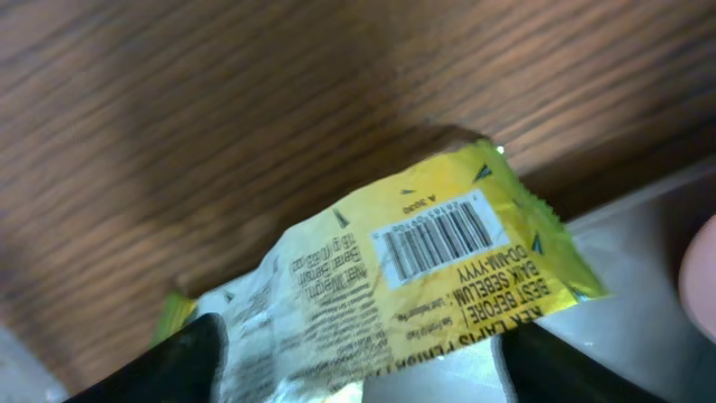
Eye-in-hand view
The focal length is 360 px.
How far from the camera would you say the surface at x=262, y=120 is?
4.7 in.

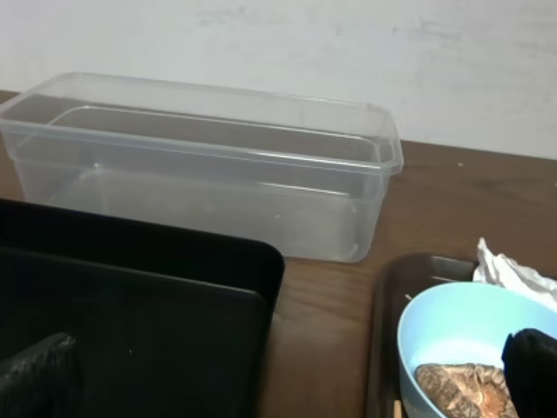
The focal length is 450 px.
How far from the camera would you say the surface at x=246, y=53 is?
22.8 in.

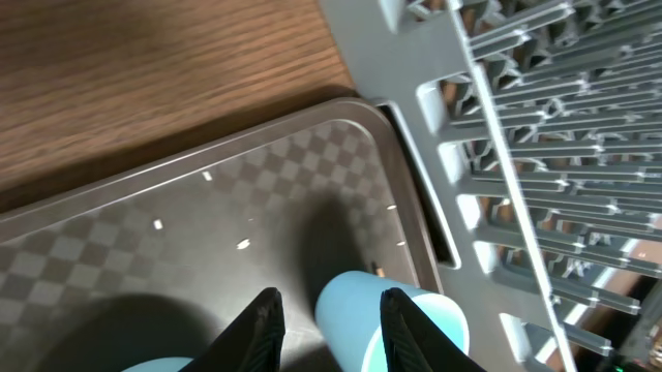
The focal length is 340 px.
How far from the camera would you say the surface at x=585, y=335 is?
11.3 in.

